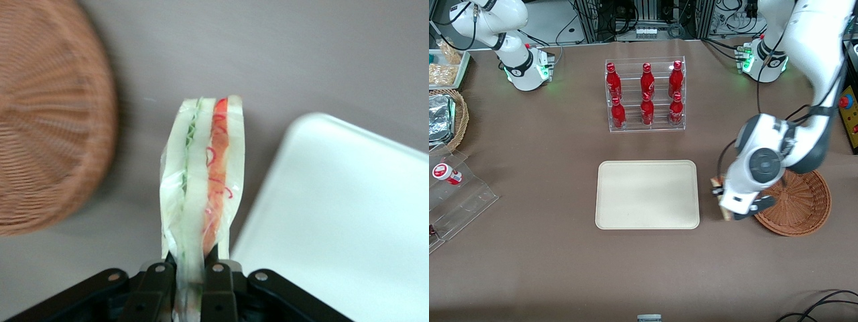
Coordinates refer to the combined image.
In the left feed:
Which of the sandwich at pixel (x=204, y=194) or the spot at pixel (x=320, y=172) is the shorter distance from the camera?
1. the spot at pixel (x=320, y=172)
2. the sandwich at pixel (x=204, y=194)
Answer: 2
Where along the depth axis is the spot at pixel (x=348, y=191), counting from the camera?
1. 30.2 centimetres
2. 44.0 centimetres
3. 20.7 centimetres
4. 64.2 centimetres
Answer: 1
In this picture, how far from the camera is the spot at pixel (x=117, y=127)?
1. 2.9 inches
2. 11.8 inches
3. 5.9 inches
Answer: 2
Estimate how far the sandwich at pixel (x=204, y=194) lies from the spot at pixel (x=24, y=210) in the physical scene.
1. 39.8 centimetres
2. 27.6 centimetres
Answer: 2
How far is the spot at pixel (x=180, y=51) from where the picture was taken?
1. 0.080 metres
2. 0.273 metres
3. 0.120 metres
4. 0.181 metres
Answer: 2
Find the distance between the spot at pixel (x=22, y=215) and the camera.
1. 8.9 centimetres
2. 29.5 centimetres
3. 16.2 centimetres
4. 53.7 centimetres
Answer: 2
